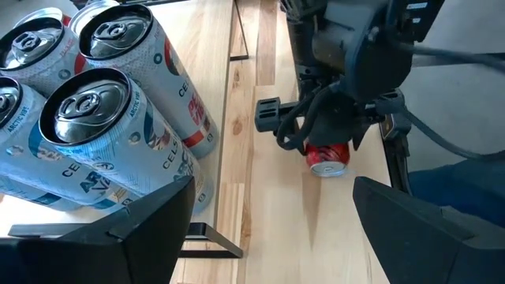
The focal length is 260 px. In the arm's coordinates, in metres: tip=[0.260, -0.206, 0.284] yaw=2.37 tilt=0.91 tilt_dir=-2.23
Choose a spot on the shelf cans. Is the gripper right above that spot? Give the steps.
Shelf cans: pixel (87, 118)
Going straight down, the gripper lands at: (291, 267)
Offset right in the picture ≈ -0.099 m
Offset up in the picture ≈ 0.042 m
Picture right, in the arm's axes = (cos(yaw), sin(yaw)) = (cos(2.37), sin(2.37)) = (-0.717, 0.697)
Picture up, in the arm's axes = (-sin(yaw), cos(yaw)) = (-0.697, -0.717)
Move = offset right × picture right + offset up × picture up = -0.099 × (-0.717, 0.697) + 0.042 × (-0.697, -0.717) = (0.042, -0.099) m
Goal = tip + move = (0.260, -0.206) + (0.042, -0.099) = (0.302, -0.305) m
Length of the move = √(0.042² + (-0.099)²) = 0.108 m
Lined up (within 0.02 m)? 0.108 ≥ 0.02, so no
